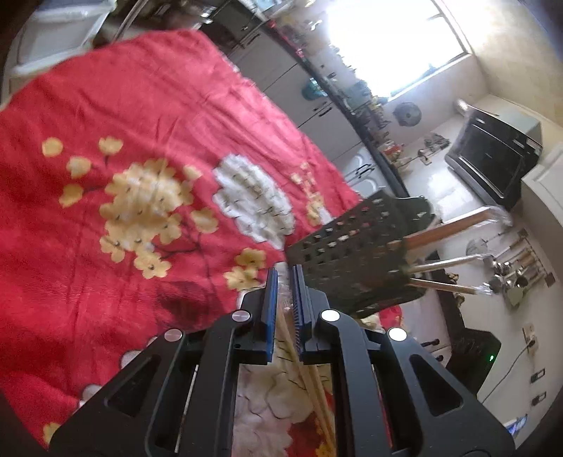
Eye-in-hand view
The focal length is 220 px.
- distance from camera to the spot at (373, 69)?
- 169.8 centimeters
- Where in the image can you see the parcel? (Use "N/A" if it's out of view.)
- N/A
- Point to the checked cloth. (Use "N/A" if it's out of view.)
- N/A
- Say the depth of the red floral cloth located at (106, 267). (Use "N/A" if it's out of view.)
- 9.1 centimeters
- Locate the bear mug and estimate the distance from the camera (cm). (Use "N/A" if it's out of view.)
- N/A
